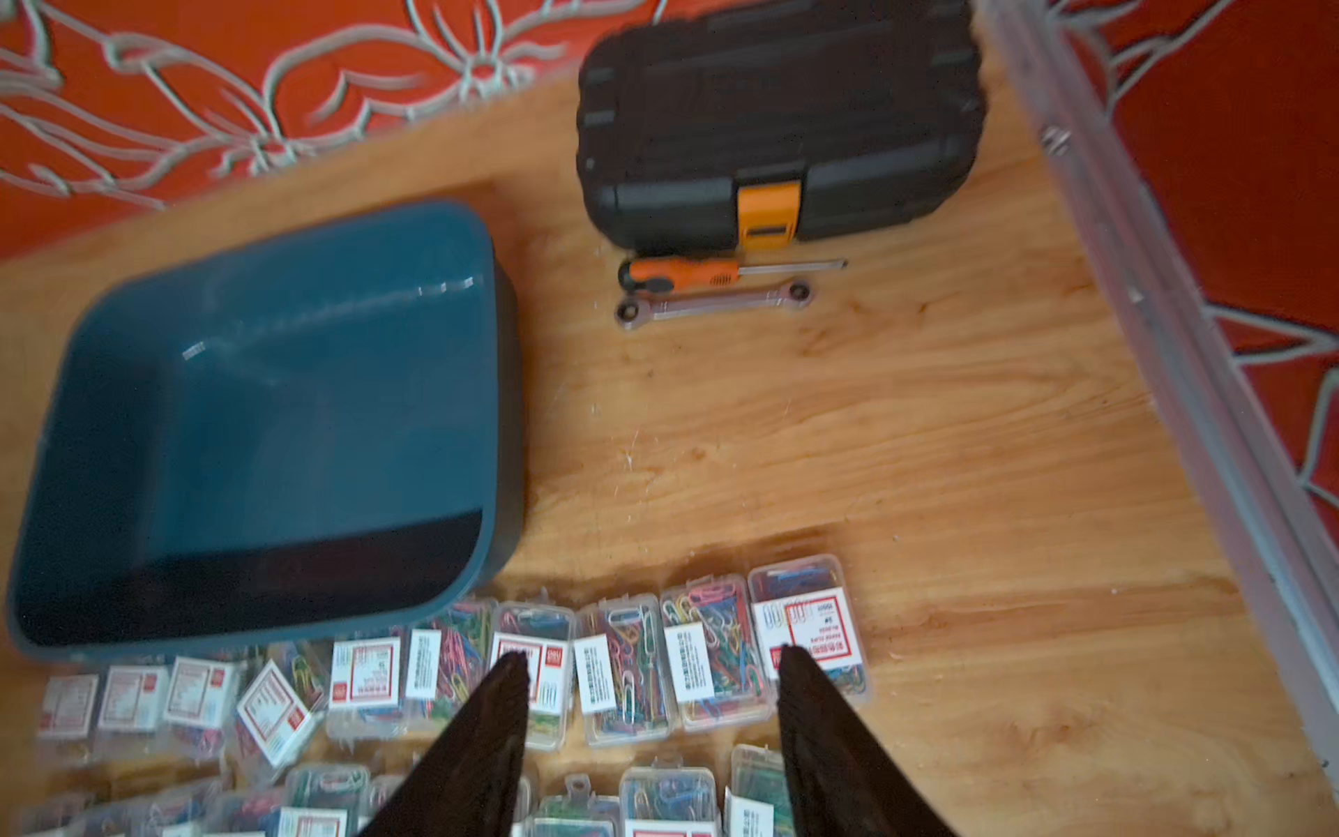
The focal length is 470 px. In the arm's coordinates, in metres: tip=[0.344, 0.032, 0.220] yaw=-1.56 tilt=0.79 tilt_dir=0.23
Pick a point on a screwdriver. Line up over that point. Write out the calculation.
Screwdriver: at (724, 271)
Going straight down, the gripper lands at: (725, 606)
Gap right in the picture ≈ 0.006 m
Gap up in the picture ≈ 0.201 m
Picture right, in the arm's axes = (cos(yaw), sin(yaw)) = (cos(-1.56), sin(-1.56)) = (0.011, -1.000)
Picture up, in the arm's axes = (-sin(yaw), cos(yaw)) = (1.000, 0.011)
Move = gap right × picture right + gap up × picture up = 0.006 × (0.011, -1.000) + 0.201 × (1.000, 0.011) = (0.201, -0.004) m
Goal = tip + move = (0.344, 0.032) + (0.201, -0.004) = (0.545, 0.028) m
Distance to move = √(0.201² + (-0.004)²) = 0.201 m
Lined up to begin with (within 0.02 m)? 0.201 ≥ 0.02, so no
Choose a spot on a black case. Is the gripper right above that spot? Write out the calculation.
Black case: at (775, 122)
Going straight down, the gripper lands at: (725, 606)
Gap right in the picture ≈ 0.043 m
Gap up in the picture ≈ 0.258 m
Picture right, in the arm's axes = (cos(yaw), sin(yaw)) = (cos(-1.56), sin(-1.56)) = (0.011, -1.000)
Picture up, in the arm's axes = (-sin(yaw), cos(yaw)) = (1.000, 0.011)
Move = gap right × picture right + gap up × picture up = 0.043 × (0.011, -1.000) + 0.258 × (1.000, 0.011) = (0.258, -0.040) m
Goal = tip + move = (0.344, 0.032) + (0.258, -0.040) = (0.602, -0.008) m
Distance to move = √(0.258² + (-0.040)²) = 0.261 m
Lined up (within 0.02 m)? 0.261 ≥ 0.02, so no
